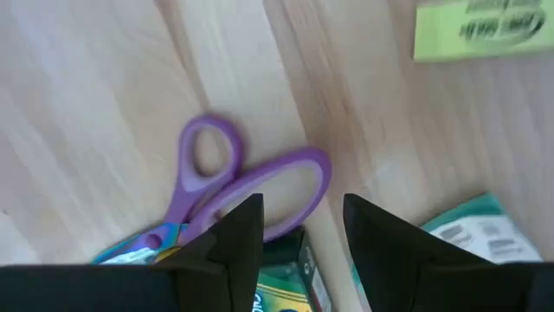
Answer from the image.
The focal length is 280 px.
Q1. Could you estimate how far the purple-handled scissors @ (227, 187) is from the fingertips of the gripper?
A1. roughly 0.049 metres

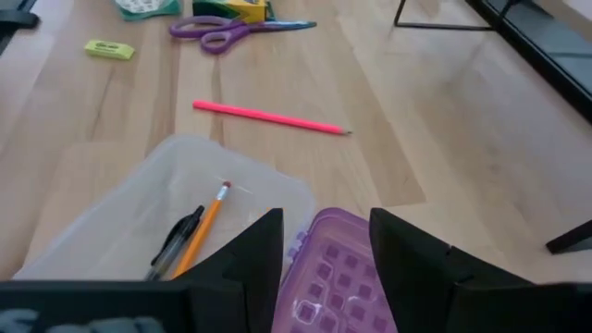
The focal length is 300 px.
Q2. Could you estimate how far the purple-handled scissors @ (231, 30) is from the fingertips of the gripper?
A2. roughly 0.367 metres

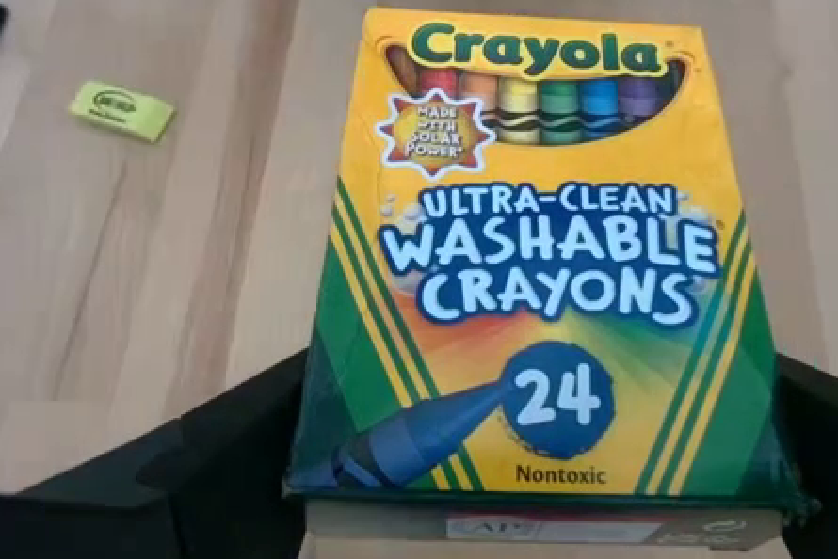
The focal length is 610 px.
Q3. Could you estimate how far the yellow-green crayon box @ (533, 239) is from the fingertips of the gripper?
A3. roughly 0.026 metres

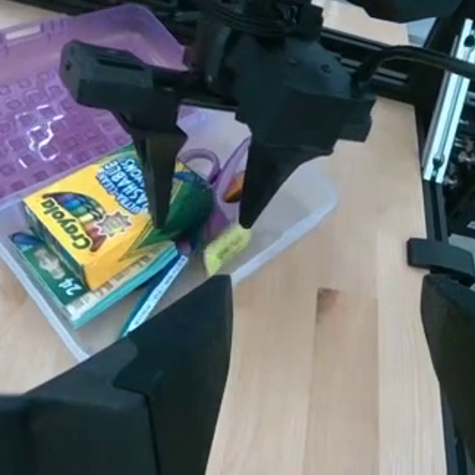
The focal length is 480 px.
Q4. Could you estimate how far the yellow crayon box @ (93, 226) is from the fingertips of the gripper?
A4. roughly 0.220 metres

